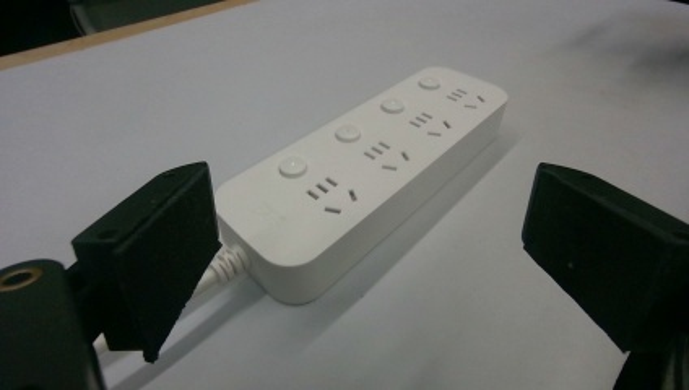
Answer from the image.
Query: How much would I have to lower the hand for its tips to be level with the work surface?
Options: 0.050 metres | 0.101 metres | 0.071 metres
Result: 0.071 metres
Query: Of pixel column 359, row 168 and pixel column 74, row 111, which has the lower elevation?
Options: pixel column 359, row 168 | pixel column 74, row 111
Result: pixel column 74, row 111
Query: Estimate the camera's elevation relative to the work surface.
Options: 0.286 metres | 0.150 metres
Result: 0.150 metres
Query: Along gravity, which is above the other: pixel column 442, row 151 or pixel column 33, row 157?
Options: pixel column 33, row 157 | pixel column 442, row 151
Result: pixel column 442, row 151
